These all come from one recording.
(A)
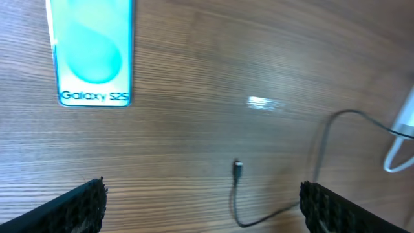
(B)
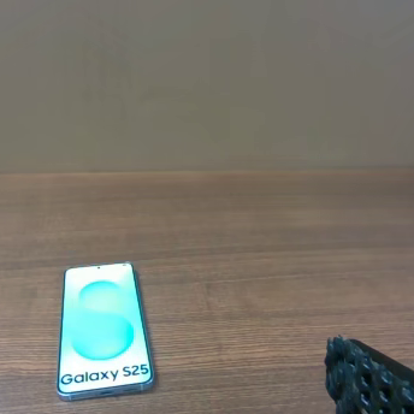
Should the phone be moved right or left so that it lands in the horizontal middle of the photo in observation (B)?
right

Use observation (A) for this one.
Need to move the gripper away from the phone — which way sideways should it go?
right

